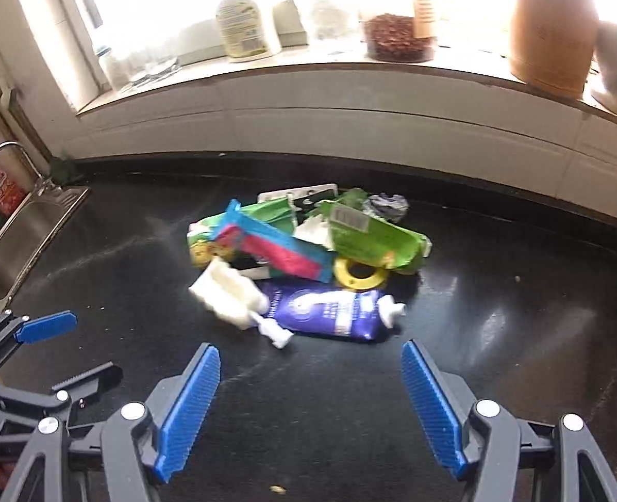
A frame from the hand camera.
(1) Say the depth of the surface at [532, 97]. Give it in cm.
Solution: 23.0 centimetres
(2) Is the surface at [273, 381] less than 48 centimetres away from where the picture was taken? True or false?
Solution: true
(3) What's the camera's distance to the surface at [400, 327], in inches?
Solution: 11.3 inches
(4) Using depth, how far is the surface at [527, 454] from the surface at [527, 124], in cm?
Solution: 32.1 centimetres
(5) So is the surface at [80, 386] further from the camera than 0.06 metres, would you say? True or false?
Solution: true
